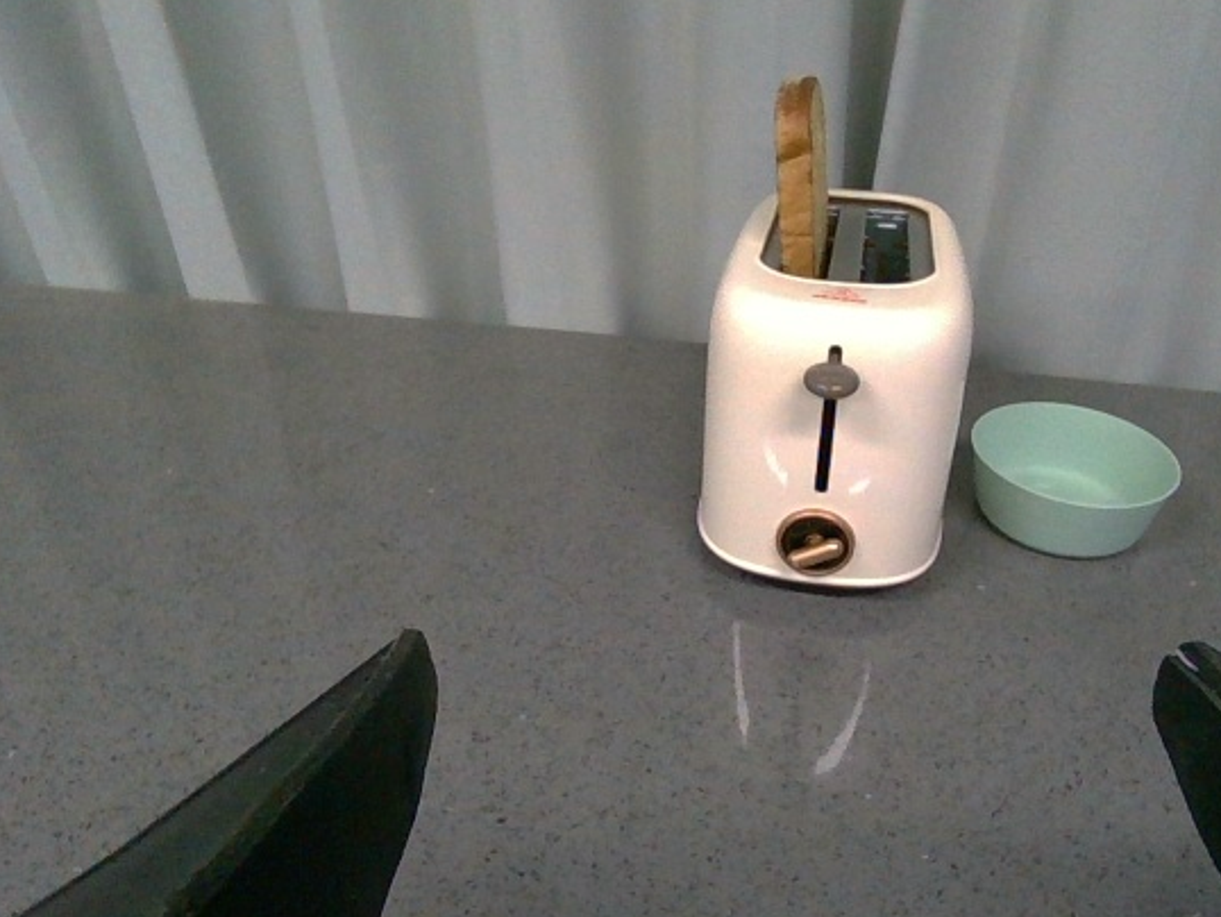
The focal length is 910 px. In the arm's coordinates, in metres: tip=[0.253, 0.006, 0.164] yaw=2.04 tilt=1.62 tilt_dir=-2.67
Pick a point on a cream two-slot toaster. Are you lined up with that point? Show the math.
Cream two-slot toaster: at (836, 368)
Where the gripper would land if lowered straight down: below the picture
Gap right in the picture ≈ 0.049 m
Gap up in the picture ≈ 0.288 m
Picture right, in the arm's axes = (cos(yaw), sin(yaw)) = (cos(2.04), sin(2.04)) = (-0.452, 0.892)
Picture up, in the arm's axes = (-sin(yaw), cos(yaw)) = (-0.892, -0.452)
Move = gap right × picture right + gap up × picture up = 0.049 × (-0.452, 0.892) + 0.288 × (-0.892, -0.452) = (-0.279, -0.086) m
Goal = tip + move = (0.253, 0.006) + (-0.279, -0.086) = (-0.026, -0.080) m
Distance to move = √((-0.279)² + (-0.086)²) = 0.292 m
Lined up (within 0.02 m)? 0.292 ≥ 0.02, so no
